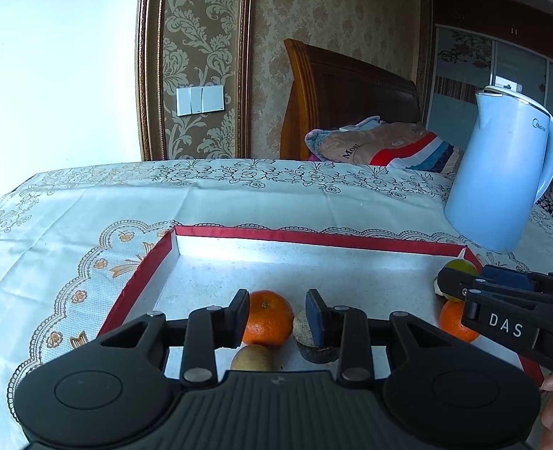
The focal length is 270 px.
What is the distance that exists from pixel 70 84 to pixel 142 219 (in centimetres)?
58.7

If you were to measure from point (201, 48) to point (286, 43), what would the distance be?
17.33 inches

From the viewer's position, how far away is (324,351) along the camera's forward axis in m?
0.159

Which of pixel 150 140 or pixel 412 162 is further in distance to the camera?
pixel 412 162

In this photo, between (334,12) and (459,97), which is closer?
(334,12)

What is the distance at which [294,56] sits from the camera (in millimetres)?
974

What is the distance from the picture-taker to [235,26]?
742mm

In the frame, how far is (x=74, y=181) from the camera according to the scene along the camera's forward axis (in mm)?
437

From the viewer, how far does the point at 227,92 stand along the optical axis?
2.798 ft

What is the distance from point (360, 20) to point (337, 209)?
62.96 inches

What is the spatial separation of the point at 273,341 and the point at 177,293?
0.330 feet

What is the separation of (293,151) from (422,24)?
2312 mm

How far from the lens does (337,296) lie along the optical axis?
228 mm

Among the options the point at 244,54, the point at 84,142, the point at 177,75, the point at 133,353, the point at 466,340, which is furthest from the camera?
the point at 244,54

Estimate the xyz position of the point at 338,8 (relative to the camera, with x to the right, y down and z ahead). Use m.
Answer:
(0.338, -1.188, 1.096)

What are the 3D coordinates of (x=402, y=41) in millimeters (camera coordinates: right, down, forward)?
(1089, -1598, 1758)

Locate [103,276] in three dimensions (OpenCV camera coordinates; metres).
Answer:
(-0.176, 0.052, 0.230)

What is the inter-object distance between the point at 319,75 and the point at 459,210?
3.193 ft

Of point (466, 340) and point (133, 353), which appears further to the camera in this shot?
point (466, 340)

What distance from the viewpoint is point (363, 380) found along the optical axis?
0.185 ft

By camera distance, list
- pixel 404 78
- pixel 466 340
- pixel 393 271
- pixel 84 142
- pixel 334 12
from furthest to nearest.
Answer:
pixel 404 78, pixel 334 12, pixel 84 142, pixel 393 271, pixel 466 340

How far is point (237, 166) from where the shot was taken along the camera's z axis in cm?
49.9

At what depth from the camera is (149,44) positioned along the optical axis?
0.577 m
